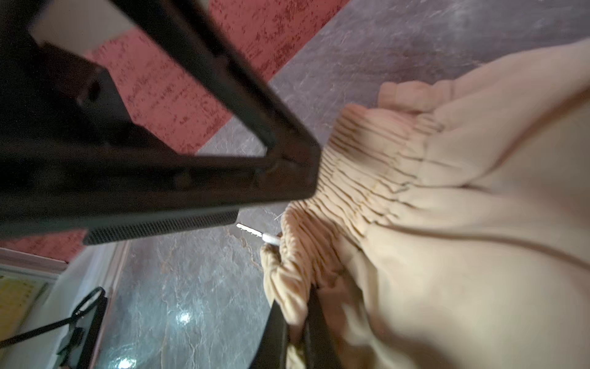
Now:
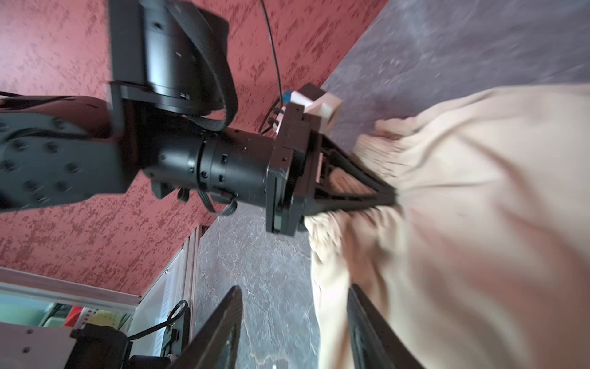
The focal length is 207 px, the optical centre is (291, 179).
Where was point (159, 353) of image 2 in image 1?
[54, 358]
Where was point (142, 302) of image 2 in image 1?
[67, 270]
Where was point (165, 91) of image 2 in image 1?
out of view
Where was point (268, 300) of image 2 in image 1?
[200, 330]
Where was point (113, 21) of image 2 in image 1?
moved
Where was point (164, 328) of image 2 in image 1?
[67, 326]
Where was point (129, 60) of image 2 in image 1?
out of view
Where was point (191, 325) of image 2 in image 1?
[103, 324]
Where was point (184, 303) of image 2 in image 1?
[101, 291]
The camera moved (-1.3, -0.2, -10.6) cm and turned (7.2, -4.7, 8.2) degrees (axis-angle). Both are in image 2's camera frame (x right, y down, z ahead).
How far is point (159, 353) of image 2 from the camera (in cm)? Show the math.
Match in image 1: (54, 358)
Lens distortion: small, but non-square pixels can throw off triangulation
Estimated depth ≈ 36.2 cm
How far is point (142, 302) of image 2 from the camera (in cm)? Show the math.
Match in image 1: (67, 270)
Lens distortion: small, but non-square pixels can throw off triangulation
Estimated depth ≈ 57.3 cm
